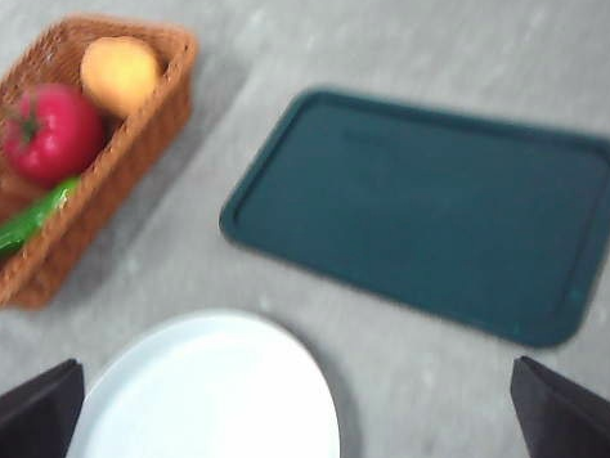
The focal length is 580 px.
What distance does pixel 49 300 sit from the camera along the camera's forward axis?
1.515 feet

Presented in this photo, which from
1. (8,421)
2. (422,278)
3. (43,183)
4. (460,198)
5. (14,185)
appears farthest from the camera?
(14,185)

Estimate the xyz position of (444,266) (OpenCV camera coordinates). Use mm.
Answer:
(92, 25, 385)

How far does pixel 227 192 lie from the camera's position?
1.577ft

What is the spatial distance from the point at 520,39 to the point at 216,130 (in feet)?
0.882

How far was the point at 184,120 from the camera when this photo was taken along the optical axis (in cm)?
53.5

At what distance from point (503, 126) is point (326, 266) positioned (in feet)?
0.552

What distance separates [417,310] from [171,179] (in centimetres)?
25.0

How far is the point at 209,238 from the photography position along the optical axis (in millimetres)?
458

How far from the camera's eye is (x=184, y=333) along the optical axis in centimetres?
39.9

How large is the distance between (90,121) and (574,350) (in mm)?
406

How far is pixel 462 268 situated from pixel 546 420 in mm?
280

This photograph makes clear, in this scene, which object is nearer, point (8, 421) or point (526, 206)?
point (8, 421)

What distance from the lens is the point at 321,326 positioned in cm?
39.0

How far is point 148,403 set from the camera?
0.386 metres

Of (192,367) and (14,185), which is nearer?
(192,367)

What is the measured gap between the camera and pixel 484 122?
440 mm

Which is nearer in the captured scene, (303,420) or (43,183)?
(303,420)

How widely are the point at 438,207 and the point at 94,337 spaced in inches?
10.70

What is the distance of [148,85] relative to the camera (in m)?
0.501

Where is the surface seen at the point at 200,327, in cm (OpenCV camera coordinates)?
(-7.2, 6.8, 39.7)

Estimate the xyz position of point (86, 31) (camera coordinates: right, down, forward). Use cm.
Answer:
(-21.4, -19.4, 57.2)

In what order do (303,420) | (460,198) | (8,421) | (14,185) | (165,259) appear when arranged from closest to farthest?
1. (8,421)
2. (303,420)
3. (460,198)
4. (165,259)
5. (14,185)
